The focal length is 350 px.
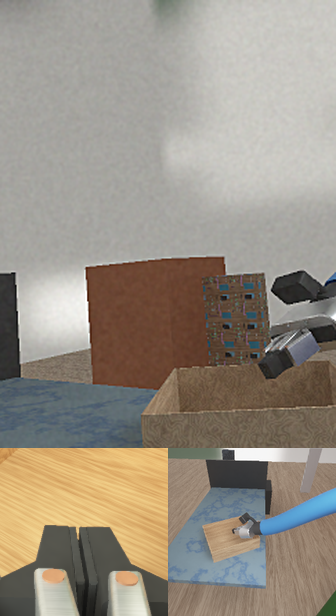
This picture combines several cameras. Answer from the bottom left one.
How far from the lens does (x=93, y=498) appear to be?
231 mm

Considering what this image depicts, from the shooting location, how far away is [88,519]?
0.722 feet

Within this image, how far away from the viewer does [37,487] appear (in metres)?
0.241

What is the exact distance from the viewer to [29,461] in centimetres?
25.9
